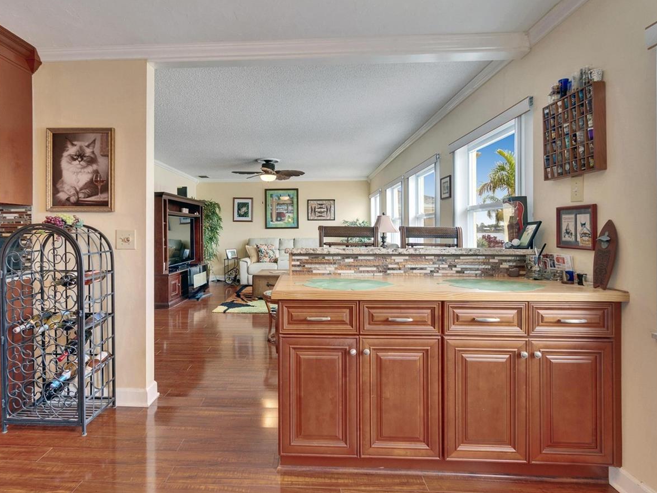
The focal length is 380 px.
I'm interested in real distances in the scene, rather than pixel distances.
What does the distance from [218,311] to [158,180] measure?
2940 millimetres

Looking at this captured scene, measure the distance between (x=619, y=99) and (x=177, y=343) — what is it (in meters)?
4.03

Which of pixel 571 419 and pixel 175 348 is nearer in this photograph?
pixel 571 419

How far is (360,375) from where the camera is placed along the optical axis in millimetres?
1887

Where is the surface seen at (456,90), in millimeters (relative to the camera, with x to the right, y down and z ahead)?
(1177, -1461, 3642)

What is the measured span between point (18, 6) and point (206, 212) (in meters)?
6.44

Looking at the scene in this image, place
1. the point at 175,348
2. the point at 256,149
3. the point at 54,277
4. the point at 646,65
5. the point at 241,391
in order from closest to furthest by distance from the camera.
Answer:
the point at 646,65
the point at 54,277
the point at 241,391
the point at 175,348
the point at 256,149

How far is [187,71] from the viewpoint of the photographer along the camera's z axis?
9.77 feet

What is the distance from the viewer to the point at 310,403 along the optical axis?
1.88m

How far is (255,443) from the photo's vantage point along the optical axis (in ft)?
7.06

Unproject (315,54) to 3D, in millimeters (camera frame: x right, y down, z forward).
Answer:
(-99, -1274, 2497)

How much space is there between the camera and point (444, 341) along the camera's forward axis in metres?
1.91

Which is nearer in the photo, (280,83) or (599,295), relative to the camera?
(599,295)

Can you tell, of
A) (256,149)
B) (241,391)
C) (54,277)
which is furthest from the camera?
(256,149)

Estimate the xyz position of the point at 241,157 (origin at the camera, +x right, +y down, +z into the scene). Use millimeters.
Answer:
(-1530, -1538, 6381)

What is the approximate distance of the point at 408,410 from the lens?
6.24 ft

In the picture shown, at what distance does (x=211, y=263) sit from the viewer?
347 inches

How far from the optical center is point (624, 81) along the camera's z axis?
1.85 meters

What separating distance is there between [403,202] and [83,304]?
5057mm

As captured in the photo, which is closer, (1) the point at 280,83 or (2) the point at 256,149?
(1) the point at 280,83

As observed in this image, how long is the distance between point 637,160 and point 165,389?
319 centimetres

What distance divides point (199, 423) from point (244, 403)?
0.38 metres

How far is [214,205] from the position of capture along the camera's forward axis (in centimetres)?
847
